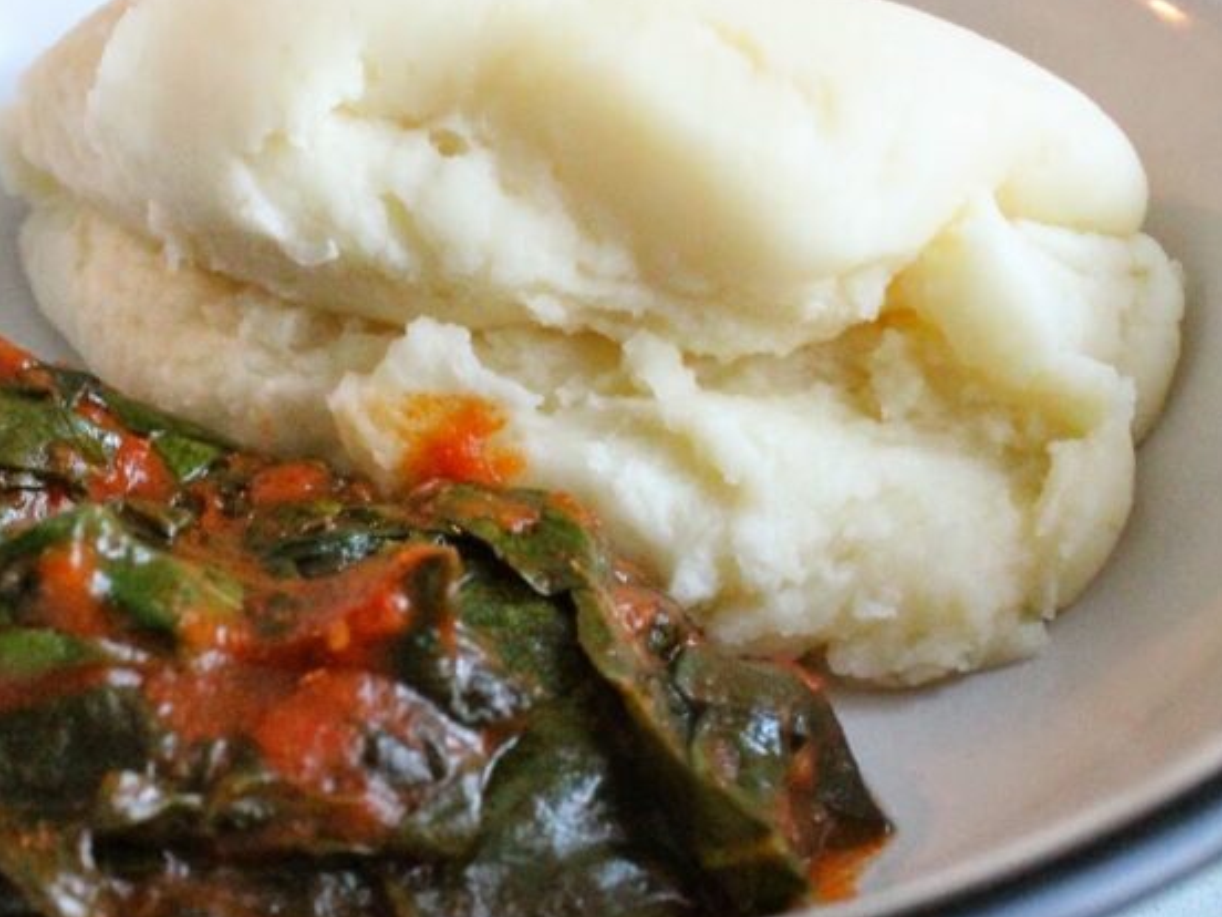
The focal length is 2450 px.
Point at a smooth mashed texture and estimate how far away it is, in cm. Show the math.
Location: (623, 260)
Endpoints: (25, 87), (1150, 415)
Apparent size = √((1150 − 25)² + (415 − 87)²) = 1172 px
Actual size ≈ 12.6 cm
Distance from the camera = focal length × actual size / apparent size = 2450 × 12.6 / 1172 = 26.3 cm
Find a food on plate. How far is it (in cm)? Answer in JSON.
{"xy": [178, 689], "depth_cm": 21.6}
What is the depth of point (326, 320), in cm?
28.5
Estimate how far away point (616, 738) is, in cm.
22.8
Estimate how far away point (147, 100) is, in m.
0.279
